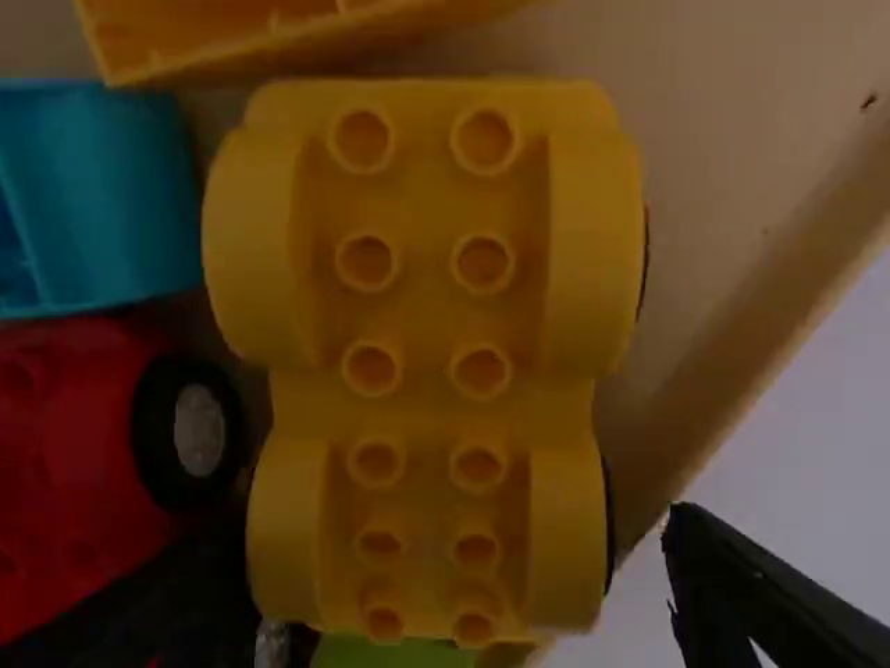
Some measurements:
Query: Looking at the fingertips, which is closer: the yellow chassis at (430, 405) or the orange block at (278, 29)? Answer in a sentence.
Result: The yellow chassis is closer.
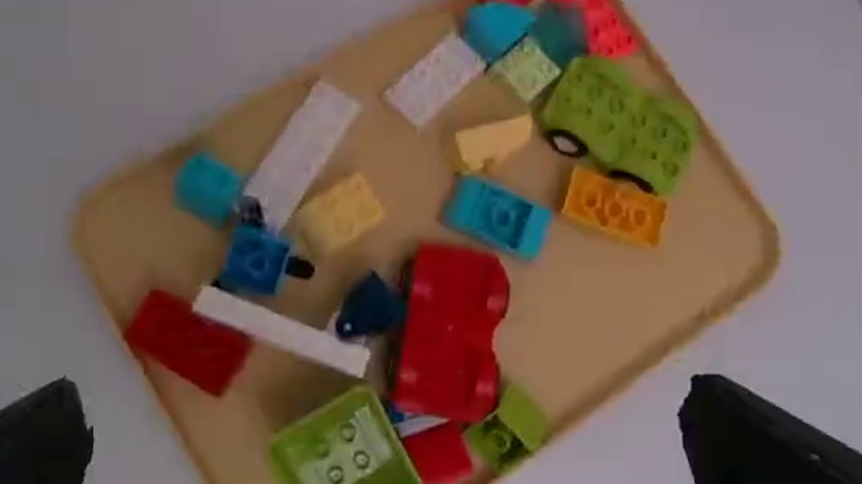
Query: Looking at the fingertips, which is closer: the orange block at (612, 209) or the large green block at (344, 465)? Answer in a sentence.
Result: The large green block is closer.
